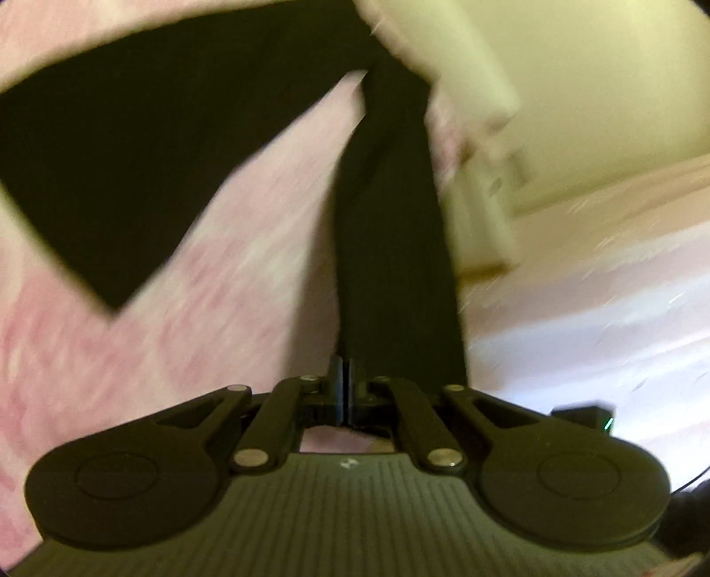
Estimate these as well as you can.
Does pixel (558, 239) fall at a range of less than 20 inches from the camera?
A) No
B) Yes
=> A
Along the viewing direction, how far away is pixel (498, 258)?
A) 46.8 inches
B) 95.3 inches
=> A
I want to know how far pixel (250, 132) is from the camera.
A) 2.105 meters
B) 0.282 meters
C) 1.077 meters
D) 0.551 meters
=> B
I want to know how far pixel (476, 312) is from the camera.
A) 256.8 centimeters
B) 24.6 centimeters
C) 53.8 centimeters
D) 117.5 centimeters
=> D
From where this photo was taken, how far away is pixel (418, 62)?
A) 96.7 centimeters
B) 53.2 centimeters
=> A
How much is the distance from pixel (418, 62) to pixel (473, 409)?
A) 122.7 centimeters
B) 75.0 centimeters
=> A
